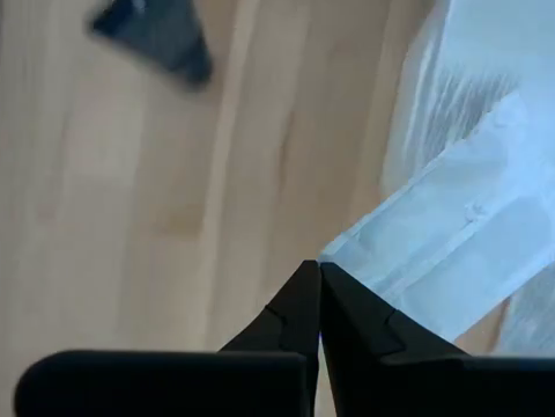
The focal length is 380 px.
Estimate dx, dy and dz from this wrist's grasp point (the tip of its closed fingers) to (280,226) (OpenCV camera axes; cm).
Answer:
(-1.0, -0.8, 13.6)

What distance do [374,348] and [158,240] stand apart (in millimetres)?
207

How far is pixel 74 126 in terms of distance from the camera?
0.784ft

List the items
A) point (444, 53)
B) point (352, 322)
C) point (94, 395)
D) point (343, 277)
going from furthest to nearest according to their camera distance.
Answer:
point (444, 53) → point (343, 277) → point (352, 322) → point (94, 395)

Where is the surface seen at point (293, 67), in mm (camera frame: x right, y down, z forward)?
(10, -89, 237)

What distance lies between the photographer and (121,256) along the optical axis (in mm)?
246

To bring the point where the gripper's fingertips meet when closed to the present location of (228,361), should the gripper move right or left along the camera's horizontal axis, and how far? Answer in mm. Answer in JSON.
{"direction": "left", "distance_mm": 16}

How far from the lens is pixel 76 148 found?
24.0cm

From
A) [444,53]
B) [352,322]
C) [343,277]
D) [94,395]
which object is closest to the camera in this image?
[94,395]

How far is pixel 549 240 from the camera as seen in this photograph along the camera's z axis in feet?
0.778

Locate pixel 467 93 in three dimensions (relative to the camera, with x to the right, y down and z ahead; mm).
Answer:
(119, -72, 231)

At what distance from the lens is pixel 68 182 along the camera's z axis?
242 millimetres

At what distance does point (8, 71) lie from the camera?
0.773ft

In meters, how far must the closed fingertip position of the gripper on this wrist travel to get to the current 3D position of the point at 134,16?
0.122

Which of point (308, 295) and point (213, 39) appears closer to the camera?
point (308, 295)

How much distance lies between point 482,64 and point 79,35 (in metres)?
0.252

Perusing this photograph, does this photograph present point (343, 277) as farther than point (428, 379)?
Yes

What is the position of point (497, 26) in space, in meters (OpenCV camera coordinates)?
(0.133, -0.110, 0.223)

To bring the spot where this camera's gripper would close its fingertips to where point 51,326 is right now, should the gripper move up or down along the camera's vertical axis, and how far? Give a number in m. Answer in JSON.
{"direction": "down", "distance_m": 0.058}

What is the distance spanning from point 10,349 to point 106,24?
0.743 ft

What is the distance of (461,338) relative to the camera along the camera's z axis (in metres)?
0.249

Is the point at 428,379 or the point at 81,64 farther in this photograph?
the point at 81,64

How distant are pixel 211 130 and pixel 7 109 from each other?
0.424 ft

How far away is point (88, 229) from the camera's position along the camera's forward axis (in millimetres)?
244

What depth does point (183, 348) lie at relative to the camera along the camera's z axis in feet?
0.822

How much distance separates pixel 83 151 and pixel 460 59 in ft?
0.801
